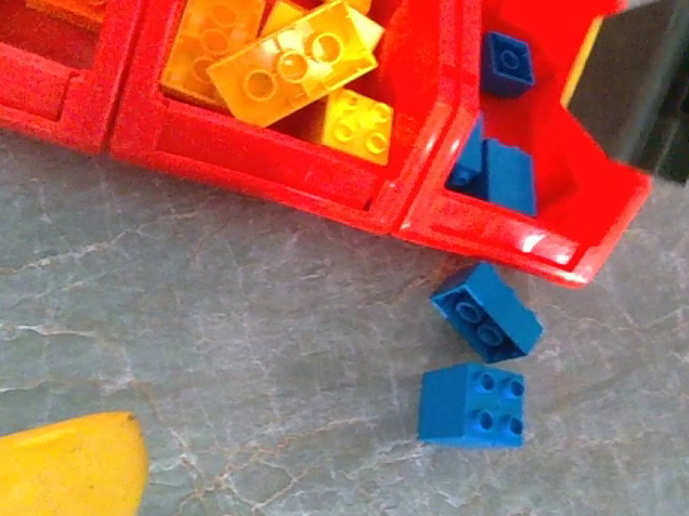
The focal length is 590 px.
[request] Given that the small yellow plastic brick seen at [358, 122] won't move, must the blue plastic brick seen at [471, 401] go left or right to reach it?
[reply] Left
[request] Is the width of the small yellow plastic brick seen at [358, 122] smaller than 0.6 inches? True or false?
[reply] False
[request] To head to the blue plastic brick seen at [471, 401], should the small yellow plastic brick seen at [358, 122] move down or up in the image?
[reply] Down
